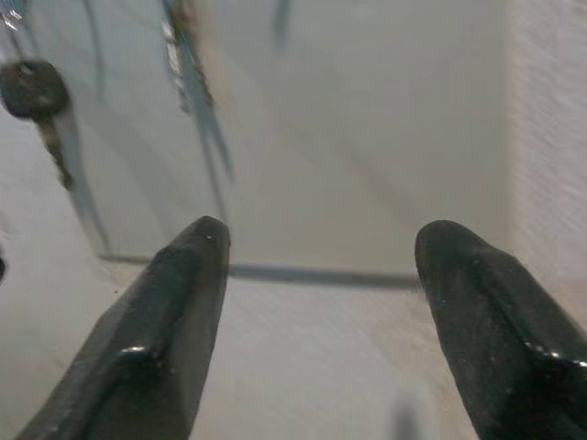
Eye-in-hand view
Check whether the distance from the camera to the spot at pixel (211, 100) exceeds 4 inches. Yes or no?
yes

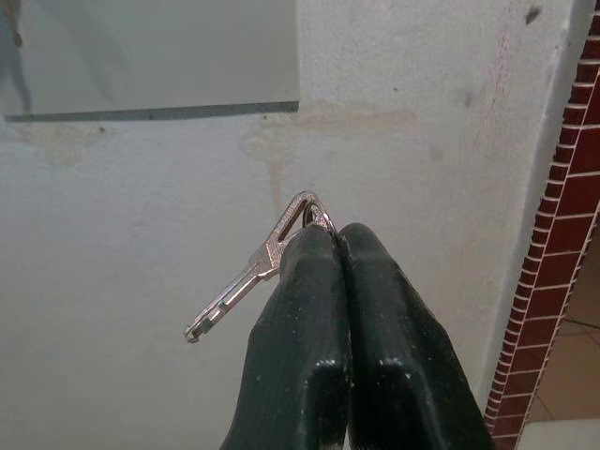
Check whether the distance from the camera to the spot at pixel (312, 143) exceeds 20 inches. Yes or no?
no

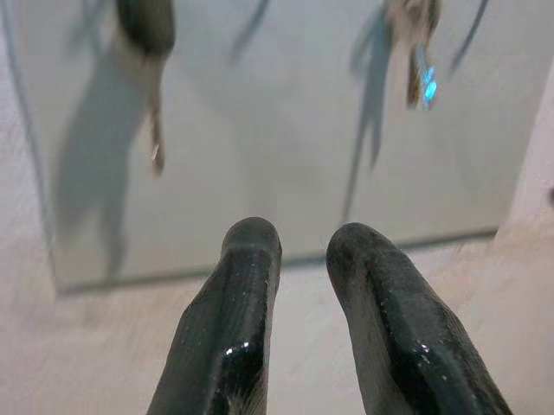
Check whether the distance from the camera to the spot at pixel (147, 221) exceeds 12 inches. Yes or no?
no

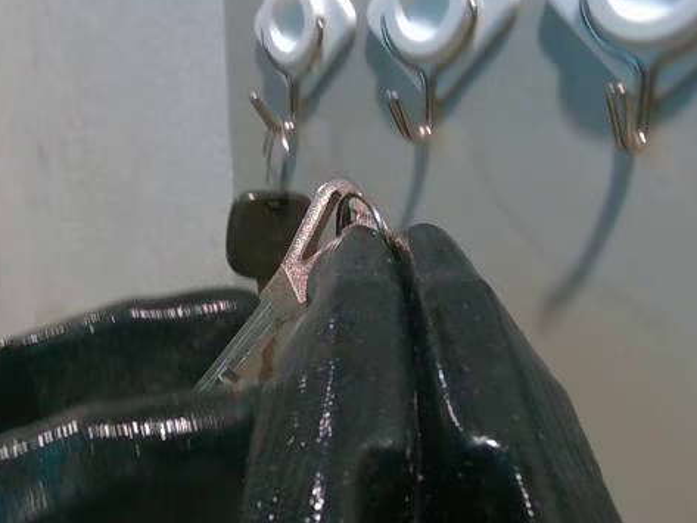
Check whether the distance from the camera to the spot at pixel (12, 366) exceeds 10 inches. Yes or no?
no

